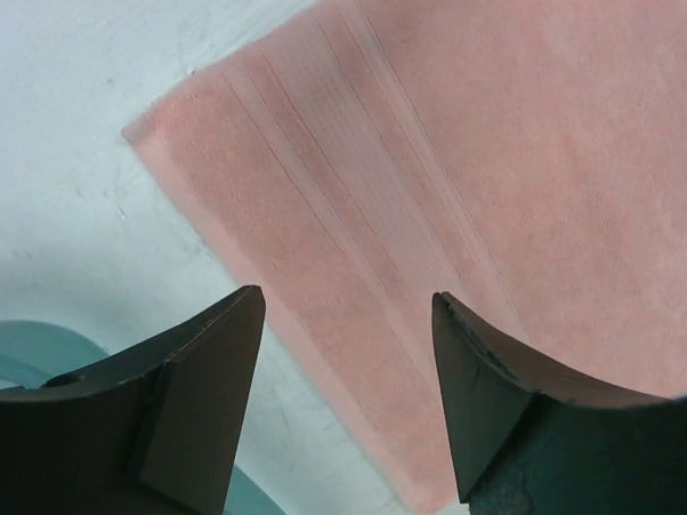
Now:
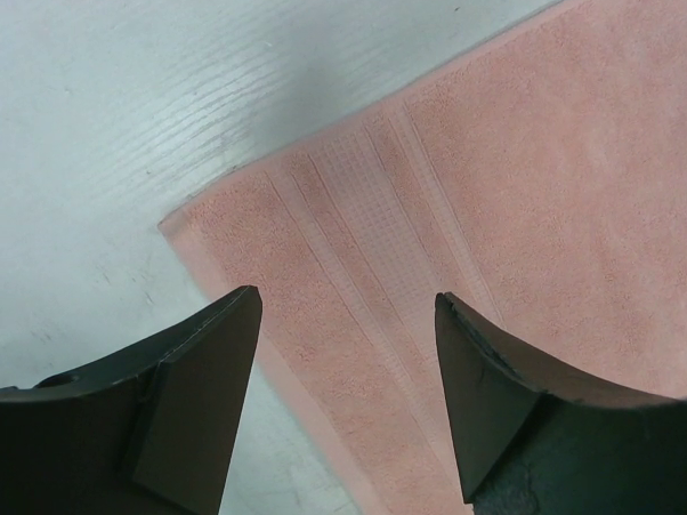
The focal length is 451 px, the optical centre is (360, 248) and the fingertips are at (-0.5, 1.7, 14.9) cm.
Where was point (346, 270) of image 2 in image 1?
[311, 174]
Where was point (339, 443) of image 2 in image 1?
[320, 359]
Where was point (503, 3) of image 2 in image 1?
out of view
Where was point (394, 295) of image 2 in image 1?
[361, 200]
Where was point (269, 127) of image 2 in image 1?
[224, 28]
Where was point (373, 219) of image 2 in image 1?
[333, 120]
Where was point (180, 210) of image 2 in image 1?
[143, 117]
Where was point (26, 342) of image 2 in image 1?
[9, 260]
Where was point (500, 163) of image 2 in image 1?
[457, 56]
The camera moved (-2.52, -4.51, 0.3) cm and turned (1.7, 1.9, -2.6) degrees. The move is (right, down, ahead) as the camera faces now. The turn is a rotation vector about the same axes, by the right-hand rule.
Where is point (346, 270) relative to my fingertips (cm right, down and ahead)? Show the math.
In image 1: (311, 174)
Lens distortion: small
Corrected for the turn = (311, 174) rotated by (-1.7, -1.9, 2.6) degrees = (299, 185)
Disparity in y = 185 - 270 = -85 px
Pixels from centre = 185 - 248 = -63 px
Depth = (focal length * move down - pixels from centre * move ahead) / disparity = (451 * (-4.51) - (-63) * 0.3) / (-85) = (-2034.01 - (-18.9)) / (-85) = -2015.11 / (-85) = 23.7 cm
Right of the camera = (x - centre x) * depth / focal length = (346 - 360) * 23.7 / 451 = -0.7 cm
Down from the camera = (y - centre y) * depth / focal length = (270 - 248) * 23.7 / 451 = 1.2 cm
Offset = (right, down, depth) - fingertips = (-0.7, 1.2, 23.7) - (-0.5, 1.7, 14.9) = (-0.2, -0.5, 8.8) cm
Between the fingers? no
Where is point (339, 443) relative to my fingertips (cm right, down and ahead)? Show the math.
In image 1: (320, 359)
Lens distortion: small
Corrected for the turn = (320, 359) rotated by (-1.7, -1.9, 2.6) degrees = (299, 371)
Disparity in y = 371 - 443 = -72 px
Pixels from centre = 371 - 248 = 123 px
Depth = (focal length * move down - pixels from centre * move ahead) / disparity = (451 * (-4.51) - 123 * 0.3) / (-72) = (-2034.01 - 36.9) / (-72) = -2070.91 / (-72) = 28.8 cm
Right of the camera ~ -1.4 cm
Down from the camera ~ 12.6 cm
Offset = (right, down, depth) - fingertips = (-1.4, 12.6, 28.8) - (-0.5, 1.7, 14.9) = (-0.9, 10.9, 13.9) cm
Between the fingers? no
